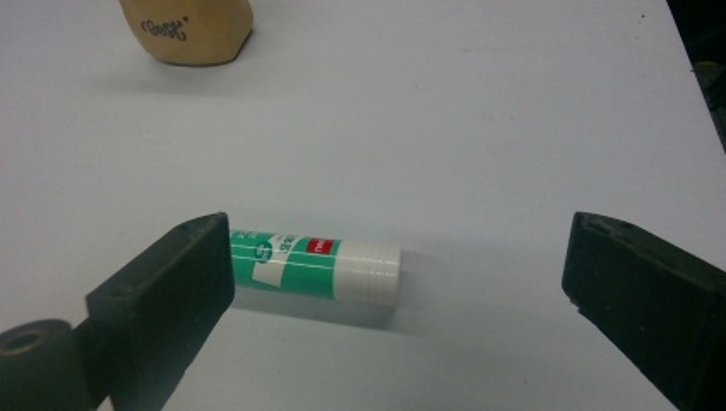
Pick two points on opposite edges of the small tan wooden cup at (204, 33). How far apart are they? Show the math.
True span ≈ 7.9 cm
Endpoints: (134, 33), (250, 33)
Span in the image = 250 − 134 = 116 px
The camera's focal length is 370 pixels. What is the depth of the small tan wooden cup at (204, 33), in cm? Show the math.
Distance from the camera = focal length × true span ÷ span in the image = 370 × 7.9 ÷ 116 = 25.2 cm
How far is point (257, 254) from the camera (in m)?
0.154
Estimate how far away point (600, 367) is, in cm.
14.1
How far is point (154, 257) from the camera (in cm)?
6.9
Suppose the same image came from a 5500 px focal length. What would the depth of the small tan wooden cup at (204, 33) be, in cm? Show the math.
Distance from the camera = focal length × true span ÷ span in the image = 5500 × 7.9 ÷ 116 = 374.6 cm
